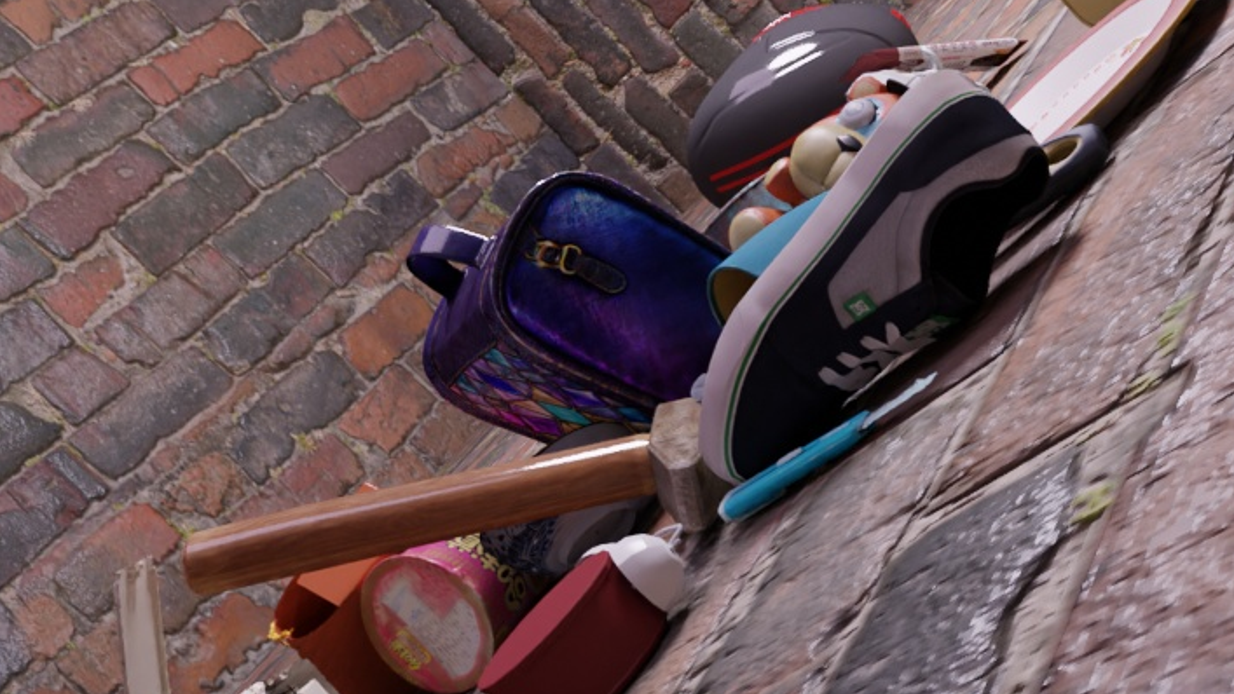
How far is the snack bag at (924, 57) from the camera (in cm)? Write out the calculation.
Edge pixels: (850, 67), (1024, 45)
Physical size across the view: about 14.8 cm
Apparent size = sqrt((1024 - 850)^2 + (67 - 45)^2) = 175 px
Focal length: about 1600 px
Distance = focal length * physical size / apparent size = 1600 * 14.8 / 175 = 135.3 cm
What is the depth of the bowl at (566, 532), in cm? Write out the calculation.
Edge pixels: (485, 549), (632, 431)
Physical size across the view: about 11.5 cm
Apparent size = sqrt((632 - 485)^2 + (549 - 431)^2) = 189 px
Distance = focal length * physical size / apparent size = 1600 * 11.5 / 189 = 97.4 cm
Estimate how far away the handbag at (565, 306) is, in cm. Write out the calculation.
Edge pixels: (406, 259), (724, 257)
Physical size across the view: about 21.2 cm
Apparent size = sqrt((724 - 406)^2 + (259 - 257)^2) = 318 px
Distance = focal length * physical size / apparent size = 1600 * 21.2 / 318 = 106.7 cm
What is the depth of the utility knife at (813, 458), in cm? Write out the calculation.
Edge pixels: (717, 511), (935, 378)
Physical size across the view: about 11.9 cm
Apparent size = sqrt((935 - 717)^2 + (511 - 378)^2) = 255 px
Distance = focal length * physical size / apparent size = 1600 * 11.9 / 255 = 74.7 cm
